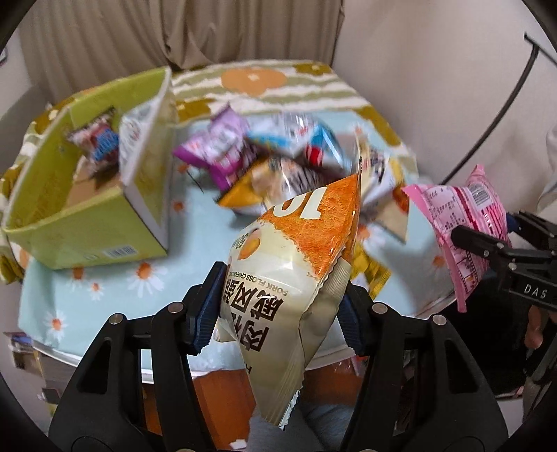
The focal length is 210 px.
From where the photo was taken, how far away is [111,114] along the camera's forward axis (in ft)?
0.928

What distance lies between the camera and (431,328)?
57 mm

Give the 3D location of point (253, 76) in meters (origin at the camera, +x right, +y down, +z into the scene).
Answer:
(-0.115, -0.628, 0.839)

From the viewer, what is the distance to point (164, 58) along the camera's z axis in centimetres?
94.9

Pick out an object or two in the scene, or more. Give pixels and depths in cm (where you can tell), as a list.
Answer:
- pink bag (456,216): 12.9 cm
- light blue daisy cloth (115,289): 19.8 cm
- open green box (87,223)

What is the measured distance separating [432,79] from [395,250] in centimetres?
78.3

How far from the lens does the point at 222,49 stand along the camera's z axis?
997 mm

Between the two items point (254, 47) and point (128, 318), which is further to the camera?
point (254, 47)

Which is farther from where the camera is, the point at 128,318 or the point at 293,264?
the point at 128,318

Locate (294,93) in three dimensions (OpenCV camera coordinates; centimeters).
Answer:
(6.7, -50.5, 80.9)

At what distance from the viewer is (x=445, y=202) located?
0.449 ft

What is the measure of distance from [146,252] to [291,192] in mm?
179

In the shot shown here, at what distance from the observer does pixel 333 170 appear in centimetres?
22.2

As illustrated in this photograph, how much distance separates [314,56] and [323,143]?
55.27 inches

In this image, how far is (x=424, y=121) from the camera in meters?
0.673

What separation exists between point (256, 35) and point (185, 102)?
2.497ft

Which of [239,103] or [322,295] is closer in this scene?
[322,295]

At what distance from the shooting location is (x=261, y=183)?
8.58 inches
